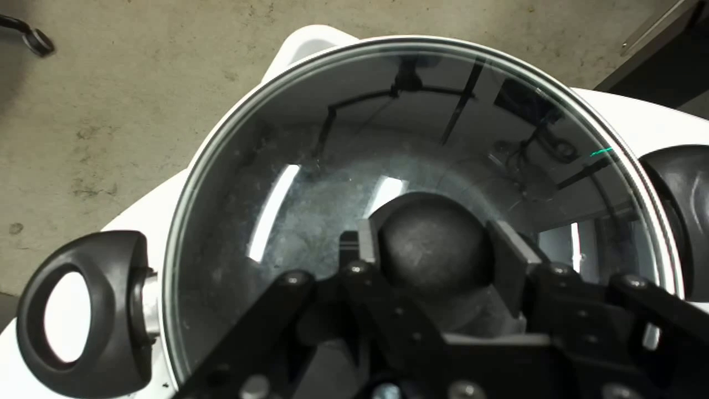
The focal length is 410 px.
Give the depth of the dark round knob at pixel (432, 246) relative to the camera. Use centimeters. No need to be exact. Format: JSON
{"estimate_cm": 16}
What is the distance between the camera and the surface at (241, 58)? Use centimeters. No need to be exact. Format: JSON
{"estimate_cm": 118}
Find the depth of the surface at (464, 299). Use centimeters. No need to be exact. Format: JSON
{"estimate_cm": 16}
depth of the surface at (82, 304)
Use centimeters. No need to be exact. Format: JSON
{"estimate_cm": 22}
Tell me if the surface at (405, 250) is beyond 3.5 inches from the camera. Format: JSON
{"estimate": true}
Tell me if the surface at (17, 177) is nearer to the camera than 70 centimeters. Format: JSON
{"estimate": false}
